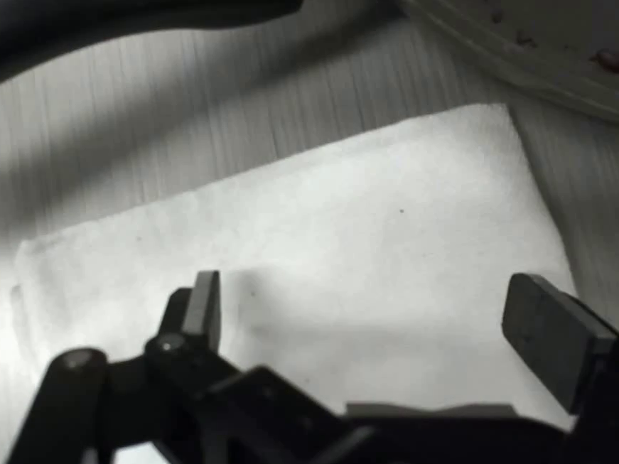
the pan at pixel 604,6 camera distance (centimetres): 19.5
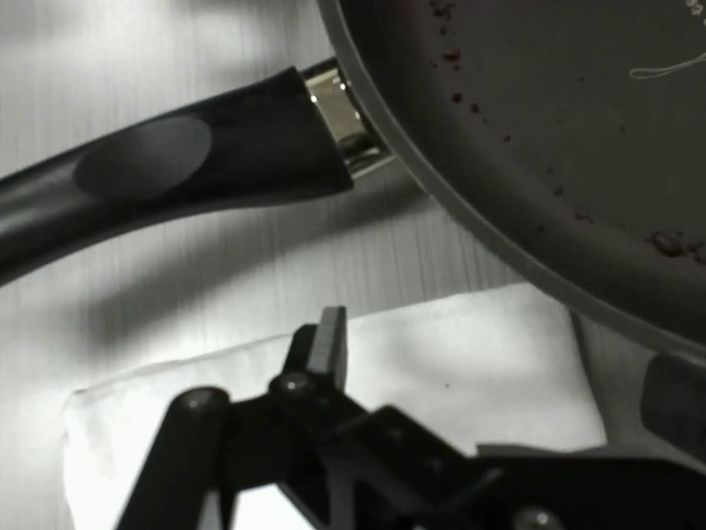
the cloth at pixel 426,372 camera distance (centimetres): 19.3
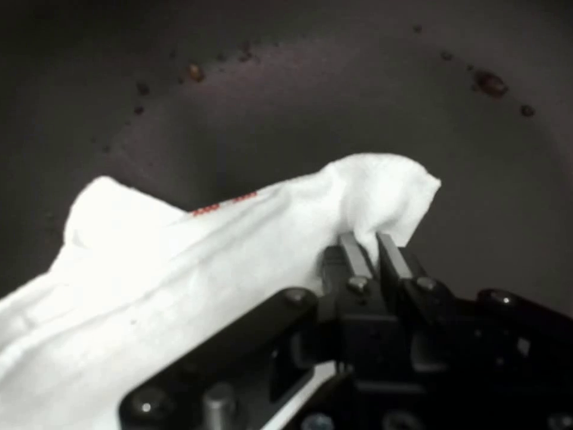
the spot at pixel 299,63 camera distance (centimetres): 15.3
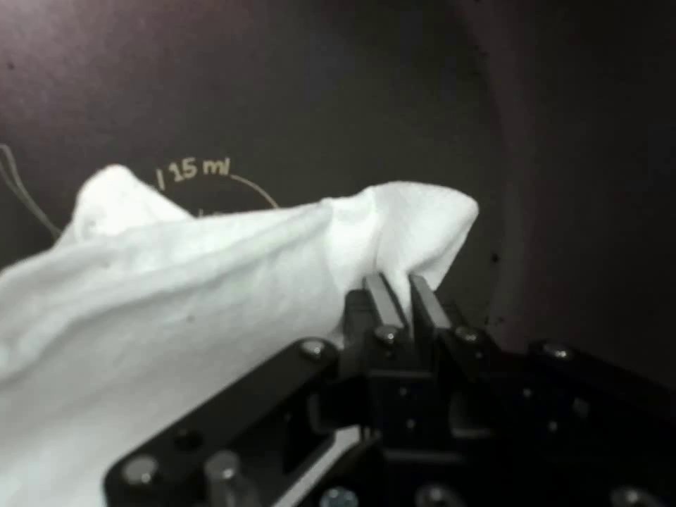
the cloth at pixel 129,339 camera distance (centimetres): 15.1
